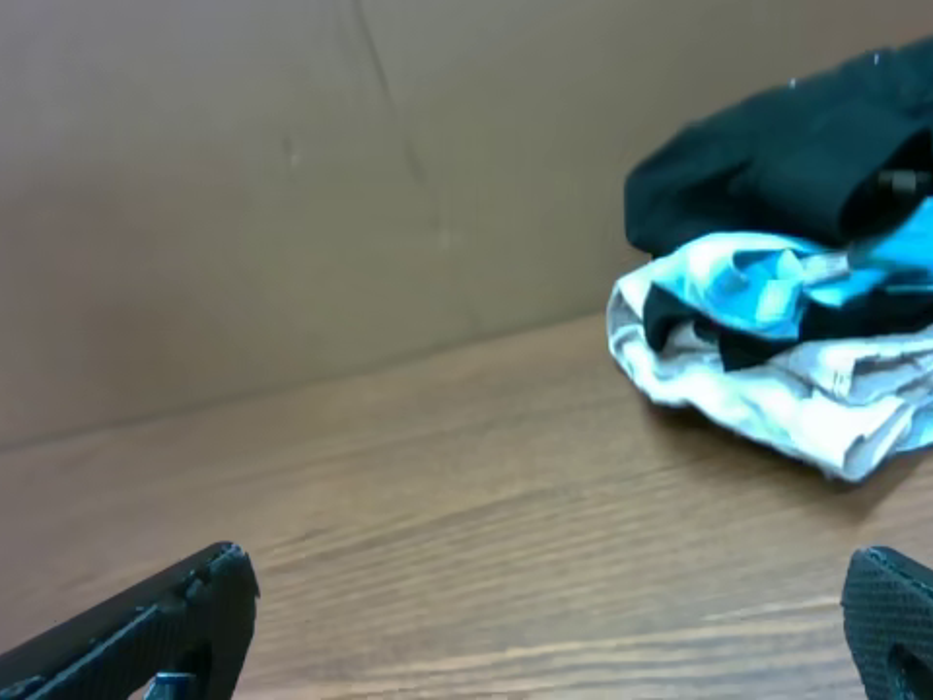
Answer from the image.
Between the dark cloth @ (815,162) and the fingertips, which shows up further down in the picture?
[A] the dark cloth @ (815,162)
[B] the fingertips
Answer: [B]
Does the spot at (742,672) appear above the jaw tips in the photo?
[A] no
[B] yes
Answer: [A]
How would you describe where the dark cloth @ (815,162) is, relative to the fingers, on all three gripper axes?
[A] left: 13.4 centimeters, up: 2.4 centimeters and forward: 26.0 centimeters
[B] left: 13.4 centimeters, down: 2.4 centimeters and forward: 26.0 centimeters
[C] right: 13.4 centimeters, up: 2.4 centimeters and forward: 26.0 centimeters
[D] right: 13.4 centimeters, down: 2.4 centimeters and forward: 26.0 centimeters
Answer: [C]
